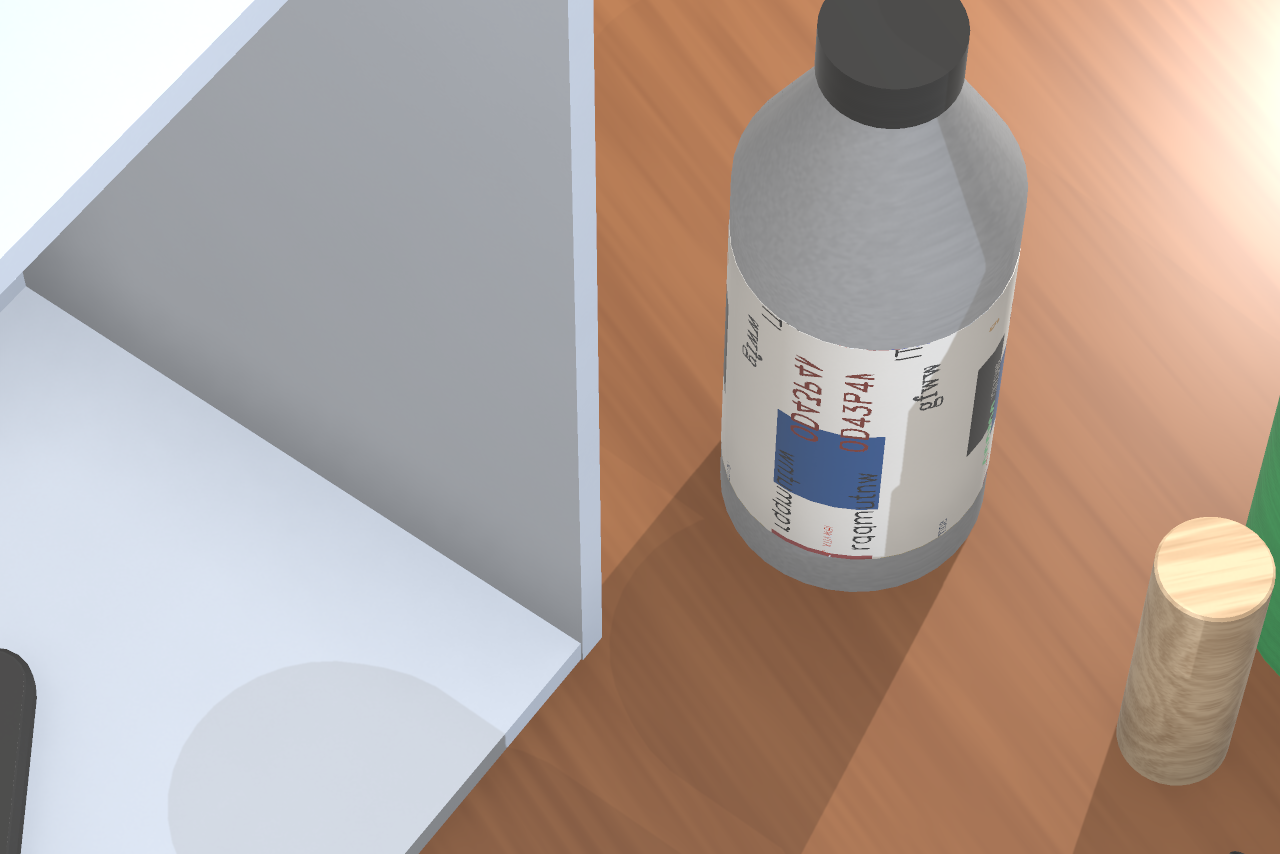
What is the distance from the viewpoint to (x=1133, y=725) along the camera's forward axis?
0.862 metres

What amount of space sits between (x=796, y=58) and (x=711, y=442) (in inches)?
4.50

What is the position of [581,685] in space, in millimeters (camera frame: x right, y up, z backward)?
(-13, -58, -886)

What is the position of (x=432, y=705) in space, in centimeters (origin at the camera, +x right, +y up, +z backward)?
(-4.6, -6.2, -87.5)

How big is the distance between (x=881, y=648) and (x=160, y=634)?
0.534 feet

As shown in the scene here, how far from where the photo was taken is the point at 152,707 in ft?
2.870

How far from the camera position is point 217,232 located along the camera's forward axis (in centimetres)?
84.5

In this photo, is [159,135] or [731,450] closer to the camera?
[159,135]

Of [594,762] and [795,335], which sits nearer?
[795,335]

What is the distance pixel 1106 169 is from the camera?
0.961 metres

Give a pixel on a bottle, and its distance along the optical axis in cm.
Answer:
(868,301), 79.8 cm

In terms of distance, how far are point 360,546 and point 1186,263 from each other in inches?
8.36

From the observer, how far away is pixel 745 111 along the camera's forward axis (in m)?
0.970

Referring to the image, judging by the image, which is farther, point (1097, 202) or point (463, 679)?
point (1097, 202)

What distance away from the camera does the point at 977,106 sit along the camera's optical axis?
796 millimetres

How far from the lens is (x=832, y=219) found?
79.1cm

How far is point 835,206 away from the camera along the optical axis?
789mm

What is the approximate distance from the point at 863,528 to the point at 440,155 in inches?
6.52
